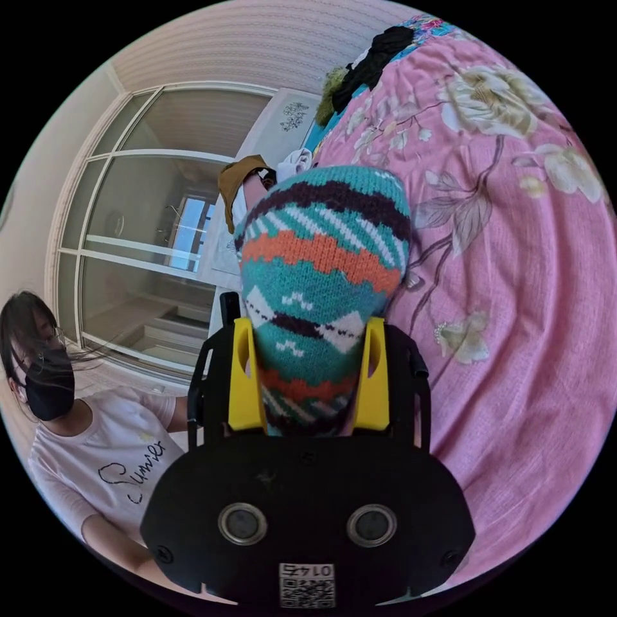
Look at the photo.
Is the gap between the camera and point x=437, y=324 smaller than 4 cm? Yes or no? no
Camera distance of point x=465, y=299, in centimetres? 7.7 cm
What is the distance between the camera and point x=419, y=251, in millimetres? 112 mm
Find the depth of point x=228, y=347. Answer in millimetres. 89 mm
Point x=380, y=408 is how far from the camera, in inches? 2.5 in
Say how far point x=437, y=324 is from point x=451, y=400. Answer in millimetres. 44 mm
